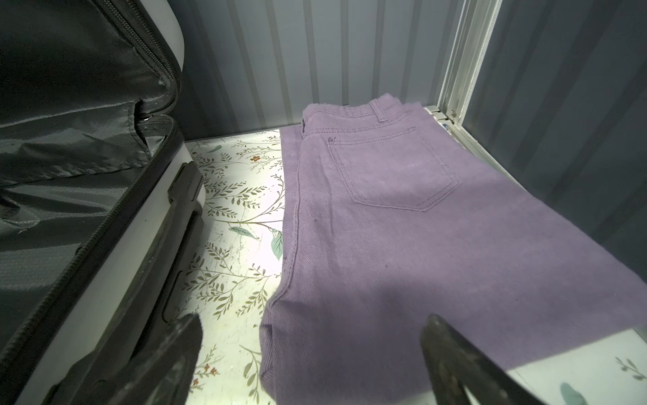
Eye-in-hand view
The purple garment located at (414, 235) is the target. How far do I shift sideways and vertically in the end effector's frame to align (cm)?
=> Right: 10 centimeters and down: 4 centimeters.
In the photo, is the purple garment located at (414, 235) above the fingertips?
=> Yes.
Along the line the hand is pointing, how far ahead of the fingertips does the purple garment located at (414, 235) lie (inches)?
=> 4 inches.
